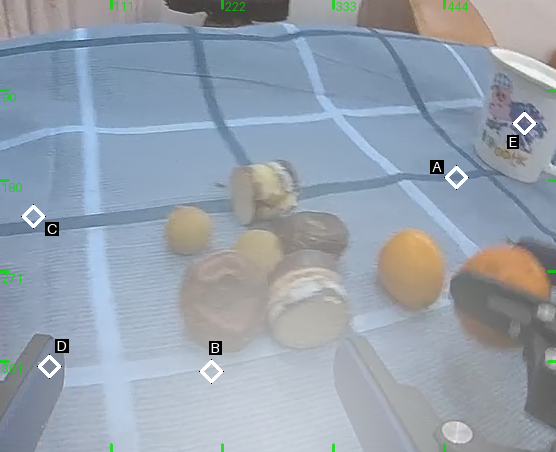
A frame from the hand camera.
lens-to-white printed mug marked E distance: 321 millimeters
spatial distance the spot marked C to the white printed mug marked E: 374 millimeters
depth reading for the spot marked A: 332 millimeters
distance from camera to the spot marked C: 232 millimeters
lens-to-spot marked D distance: 95 millimeters
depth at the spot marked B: 174 millimeters
